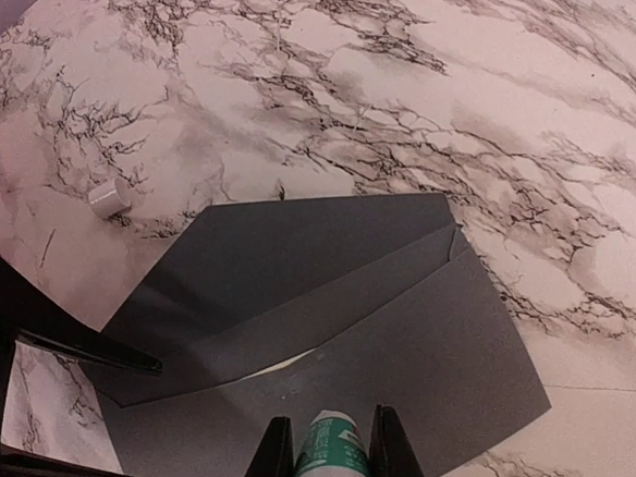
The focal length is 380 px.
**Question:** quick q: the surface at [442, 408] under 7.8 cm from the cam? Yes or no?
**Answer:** No.

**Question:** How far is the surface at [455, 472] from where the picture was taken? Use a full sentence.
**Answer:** The distance from the camera to the surface at [455, 472] is 14.7 cm.

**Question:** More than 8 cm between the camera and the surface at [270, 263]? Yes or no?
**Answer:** Yes.

